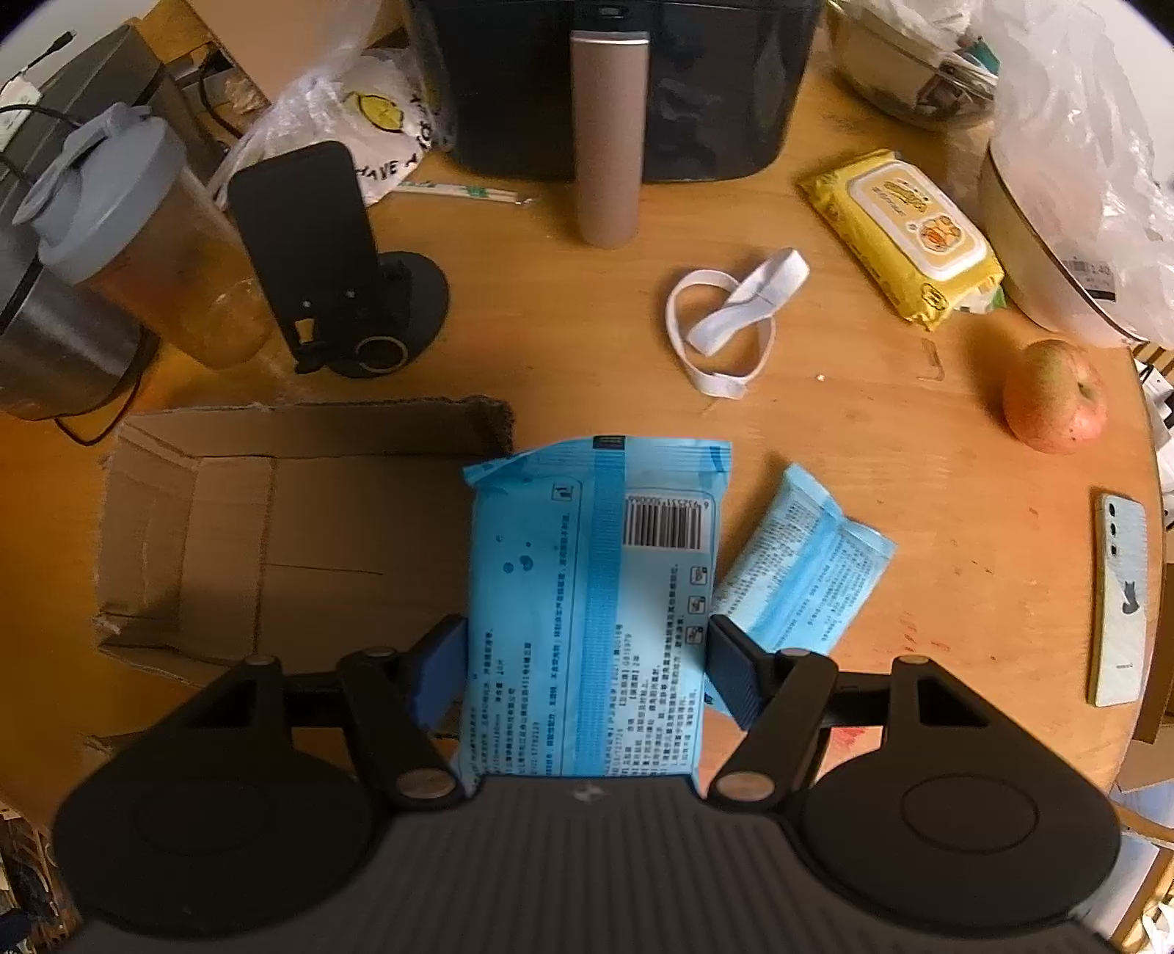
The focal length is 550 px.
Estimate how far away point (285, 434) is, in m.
0.25
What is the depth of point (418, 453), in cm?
27.8
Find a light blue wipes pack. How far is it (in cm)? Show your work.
Location: (593, 534)
Edges: (468, 608), (708, 613)
Span in pixels = sqrt((708 - 468)**2 + (613 - 608)**2) = 240 px
Real span ~ 6.1 cm
Distance from the camera = focal length * real span / span in pixels = 550 * 6.1 / 240 = 14.0 cm
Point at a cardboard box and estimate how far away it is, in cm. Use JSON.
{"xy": [307, 534], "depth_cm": 27.5}
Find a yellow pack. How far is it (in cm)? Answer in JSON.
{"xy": [927, 256], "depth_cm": 26.6}
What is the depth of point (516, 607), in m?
0.13
